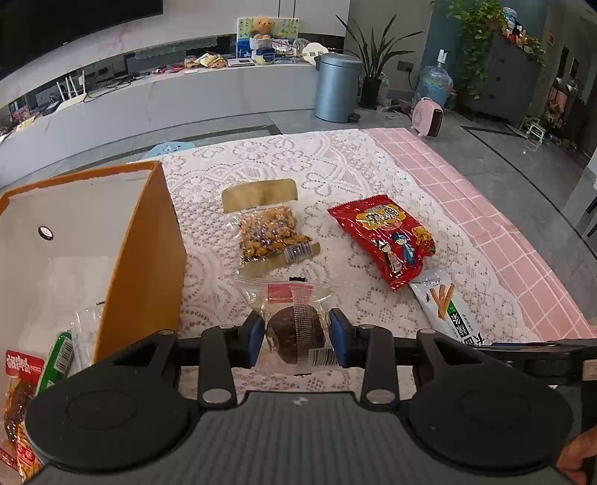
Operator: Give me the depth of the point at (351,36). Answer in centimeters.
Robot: 147.4 centimeters
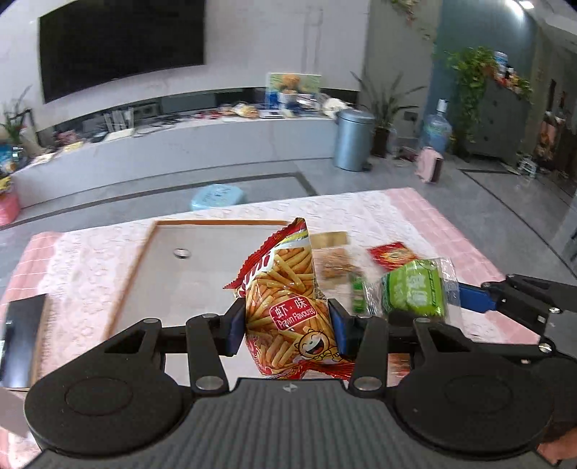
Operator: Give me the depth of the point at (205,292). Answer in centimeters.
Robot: 42.6 centimeters
